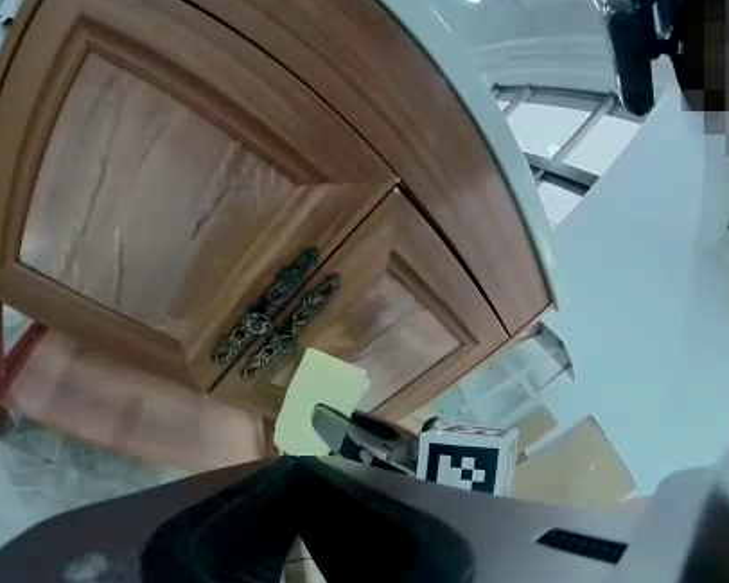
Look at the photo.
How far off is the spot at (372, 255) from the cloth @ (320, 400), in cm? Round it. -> 16 cm
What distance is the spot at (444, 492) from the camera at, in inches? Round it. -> 3 in
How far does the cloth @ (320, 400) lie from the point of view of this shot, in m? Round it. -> 0.27 m
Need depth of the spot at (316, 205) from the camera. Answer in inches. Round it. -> 7 in
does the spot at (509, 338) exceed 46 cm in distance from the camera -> No
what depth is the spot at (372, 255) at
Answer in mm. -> 225 mm
